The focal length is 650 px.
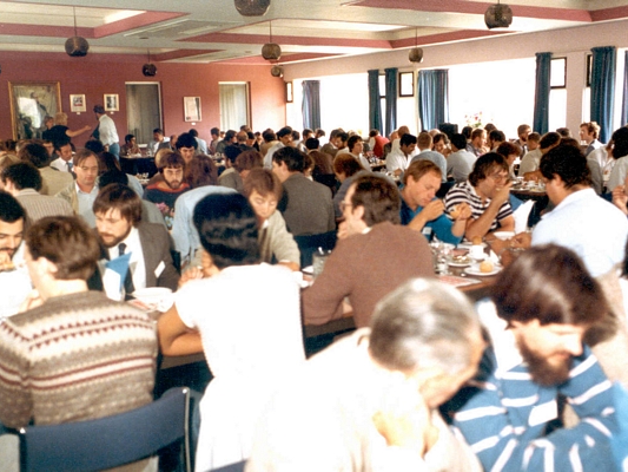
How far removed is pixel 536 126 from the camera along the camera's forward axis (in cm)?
1171

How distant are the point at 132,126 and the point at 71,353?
596 inches

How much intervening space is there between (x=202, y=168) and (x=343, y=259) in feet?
8.79

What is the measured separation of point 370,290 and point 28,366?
122 cm

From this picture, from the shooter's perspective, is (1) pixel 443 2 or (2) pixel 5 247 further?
(1) pixel 443 2

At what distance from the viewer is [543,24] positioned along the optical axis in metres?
10.4

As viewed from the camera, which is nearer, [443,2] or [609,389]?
[609,389]

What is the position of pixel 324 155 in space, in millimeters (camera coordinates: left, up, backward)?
(-113, 860, -6980)

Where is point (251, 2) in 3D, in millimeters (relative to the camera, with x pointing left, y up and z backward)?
(471, 1757, -4949)

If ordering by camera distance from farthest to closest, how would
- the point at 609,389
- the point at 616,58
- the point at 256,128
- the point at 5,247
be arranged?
the point at 256,128, the point at 616,58, the point at 5,247, the point at 609,389

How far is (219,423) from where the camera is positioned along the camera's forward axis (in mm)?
2145

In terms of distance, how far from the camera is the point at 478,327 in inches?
49.9

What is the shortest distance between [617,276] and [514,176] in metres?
6.83

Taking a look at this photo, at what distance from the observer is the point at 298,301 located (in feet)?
7.17

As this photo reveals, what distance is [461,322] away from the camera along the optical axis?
122 cm

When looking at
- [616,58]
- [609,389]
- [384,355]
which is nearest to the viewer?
[384,355]

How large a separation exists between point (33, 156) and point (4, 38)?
6.73 meters

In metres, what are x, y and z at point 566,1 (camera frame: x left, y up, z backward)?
(-3.70, 3.43, -9.57)

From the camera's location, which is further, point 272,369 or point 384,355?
point 272,369

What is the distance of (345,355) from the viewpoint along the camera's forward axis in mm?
1269

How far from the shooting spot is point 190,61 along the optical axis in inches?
654

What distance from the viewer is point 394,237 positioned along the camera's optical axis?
2496mm

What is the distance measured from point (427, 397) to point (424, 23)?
9.70 m
